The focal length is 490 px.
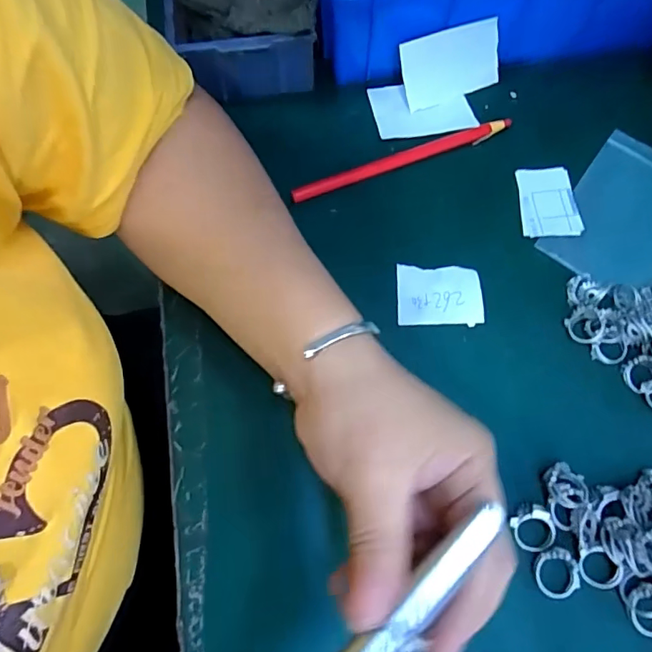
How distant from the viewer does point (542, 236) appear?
31.5 cm

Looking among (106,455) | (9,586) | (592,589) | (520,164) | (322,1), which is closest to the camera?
(9,586)

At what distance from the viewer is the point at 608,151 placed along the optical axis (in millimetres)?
333

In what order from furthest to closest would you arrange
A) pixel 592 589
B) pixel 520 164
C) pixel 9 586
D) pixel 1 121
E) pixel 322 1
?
pixel 520 164 → pixel 322 1 → pixel 592 589 → pixel 9 586 → pixel 1 121

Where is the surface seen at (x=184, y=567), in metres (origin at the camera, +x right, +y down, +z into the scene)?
(-0.070, 0.119, 0.257)

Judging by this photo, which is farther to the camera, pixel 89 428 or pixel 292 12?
pixel 292 12

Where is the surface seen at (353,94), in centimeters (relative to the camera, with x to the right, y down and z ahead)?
(2.1, -17.6, 36.0)

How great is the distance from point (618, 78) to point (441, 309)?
262mm

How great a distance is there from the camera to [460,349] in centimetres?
29.4

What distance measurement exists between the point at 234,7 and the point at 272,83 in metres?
0.05

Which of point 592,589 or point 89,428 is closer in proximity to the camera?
point 89,428

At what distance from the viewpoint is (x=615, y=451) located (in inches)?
10.77

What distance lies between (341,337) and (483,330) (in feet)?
0.38

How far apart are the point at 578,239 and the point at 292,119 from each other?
21.8 cm

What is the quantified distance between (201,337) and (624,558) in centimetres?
25.2

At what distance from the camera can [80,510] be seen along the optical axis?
0.707 ft

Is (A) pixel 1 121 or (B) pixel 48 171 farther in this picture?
(B) pixel 48 171

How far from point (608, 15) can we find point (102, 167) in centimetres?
35.9

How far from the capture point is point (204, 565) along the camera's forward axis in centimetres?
25.7

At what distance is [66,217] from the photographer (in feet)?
0.77

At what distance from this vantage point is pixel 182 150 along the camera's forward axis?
0.802ft

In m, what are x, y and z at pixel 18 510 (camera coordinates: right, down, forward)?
(-0.112, 0.067, 0.192)

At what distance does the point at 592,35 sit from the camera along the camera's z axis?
349 mm
